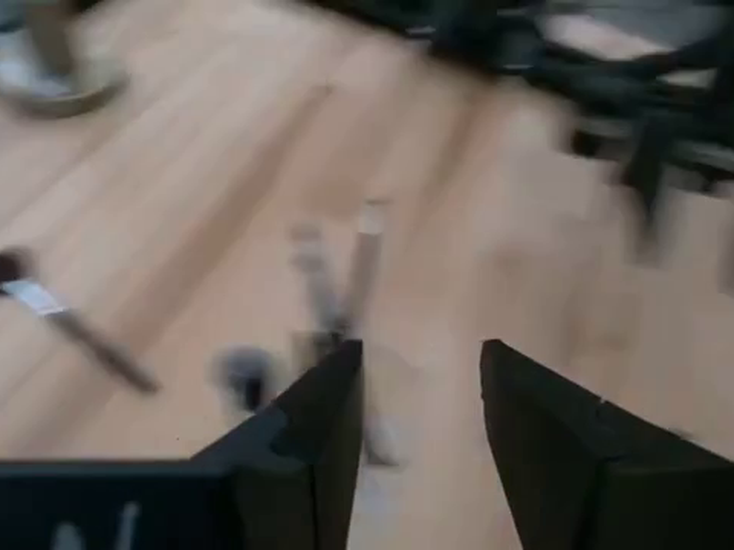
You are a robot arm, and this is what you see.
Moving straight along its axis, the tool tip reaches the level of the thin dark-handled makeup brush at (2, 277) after 8 inches.
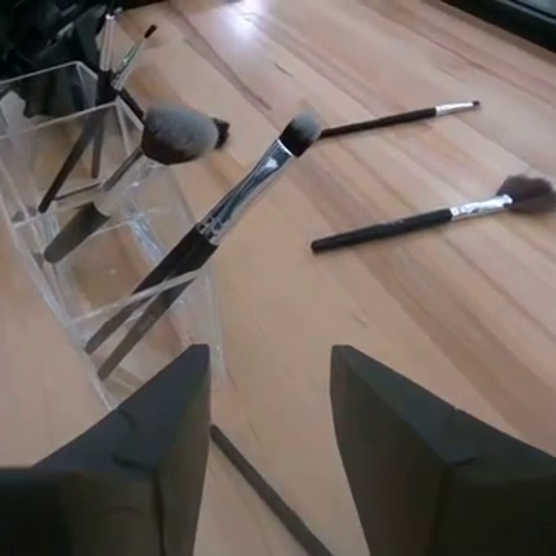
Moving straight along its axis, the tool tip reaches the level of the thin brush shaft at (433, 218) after 7 inches.
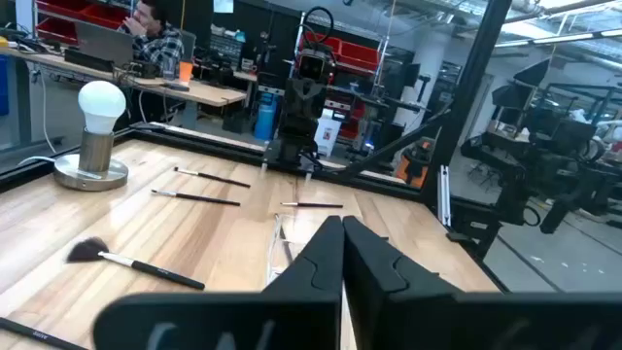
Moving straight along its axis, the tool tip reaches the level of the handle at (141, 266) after 7 inches.
